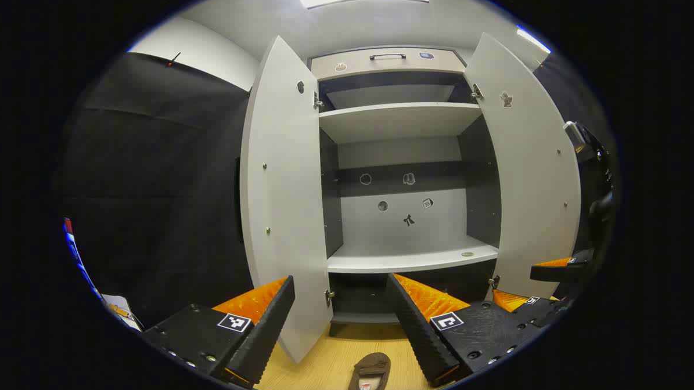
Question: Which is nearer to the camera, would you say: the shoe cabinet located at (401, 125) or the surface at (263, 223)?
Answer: surface at (263, 223)

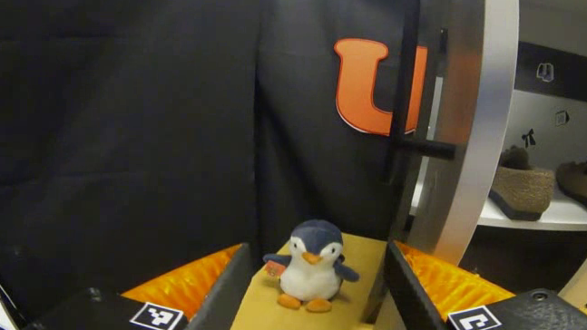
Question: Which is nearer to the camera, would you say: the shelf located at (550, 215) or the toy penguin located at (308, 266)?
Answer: shelf

